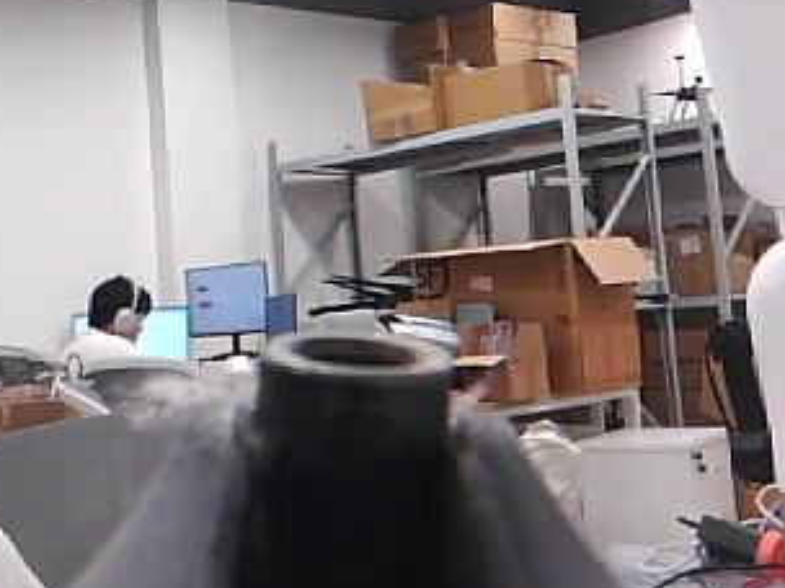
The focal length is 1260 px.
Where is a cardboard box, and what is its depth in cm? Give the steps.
Pixel: (502, 91)
Edge pixels: (445, 102), (559, 81)
Span in pixels = sqrt((559 - 445)**2 + (102 - 81)**2) = 116 px
True span ~ 42.0 cm
Depth = focal length * true span / span in pixels = 1260 * 42.0 / 116 = 456.2 cm
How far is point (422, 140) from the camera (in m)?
4.604
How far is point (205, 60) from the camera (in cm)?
478.8
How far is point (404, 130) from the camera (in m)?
4.696
